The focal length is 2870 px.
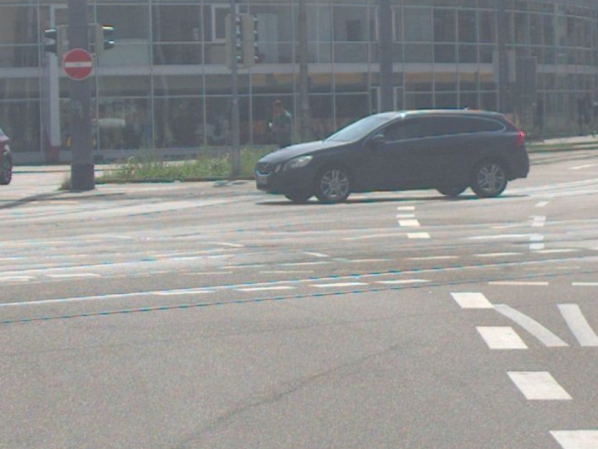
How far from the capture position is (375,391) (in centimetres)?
1621

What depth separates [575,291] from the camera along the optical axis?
23.0 meters

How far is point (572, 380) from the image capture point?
55.0 feet

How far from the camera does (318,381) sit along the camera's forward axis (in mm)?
16651

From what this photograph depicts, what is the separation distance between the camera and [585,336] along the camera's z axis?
19.3 metres

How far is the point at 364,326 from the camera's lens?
2000cm

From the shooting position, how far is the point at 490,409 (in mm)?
15316

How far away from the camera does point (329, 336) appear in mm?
19423
